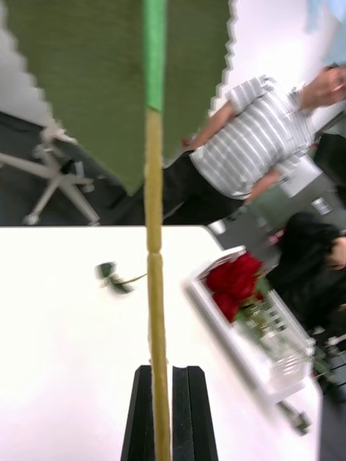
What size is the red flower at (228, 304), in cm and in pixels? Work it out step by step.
Real span ~ 6.9 cm
Endpoints: (219, 292), (235, 314)
Span in the image = sqrt((235 - 219)**2 + (314 - 292)**2) = 27 px
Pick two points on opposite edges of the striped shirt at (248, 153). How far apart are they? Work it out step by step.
Real span ~ 49.9 cm
Endpoints: (224, 195), (284, 92)
Span in the image = sqrt((284 - 224)**2 + (195 - 92)**2) = 119 px
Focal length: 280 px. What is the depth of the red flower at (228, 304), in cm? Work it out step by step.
Depth = focal length * real span / span in the image = 280 * 6.9 / 27 = 71.6 cm
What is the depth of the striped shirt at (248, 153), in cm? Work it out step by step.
Depth = focal length * real span / span in the image = 280 * 49.9 / 119 = 117.4 cm
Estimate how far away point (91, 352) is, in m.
0.433
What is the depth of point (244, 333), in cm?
81.3
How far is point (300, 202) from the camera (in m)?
5.067
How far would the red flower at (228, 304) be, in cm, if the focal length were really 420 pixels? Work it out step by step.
Depth = focal length * real span / span in the image = 420 * 6.9 / 27 = 107.3 cm
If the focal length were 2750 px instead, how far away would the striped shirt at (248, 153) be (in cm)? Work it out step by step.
Depth = focal length * real span / span in the image = 2750 * 49.9 / 119 = 1153.2 cm
